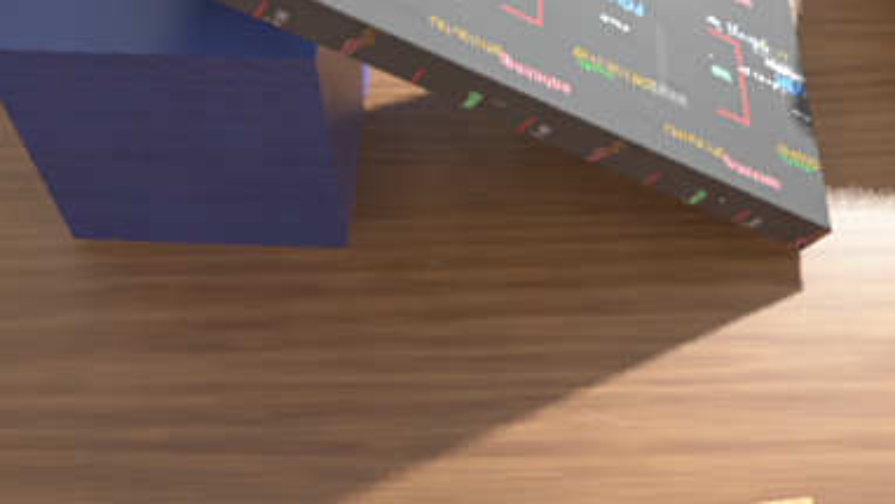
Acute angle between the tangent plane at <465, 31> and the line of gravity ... 59 degrees
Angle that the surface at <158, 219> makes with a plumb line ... 0 degrees
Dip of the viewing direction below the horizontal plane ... 57 degrees
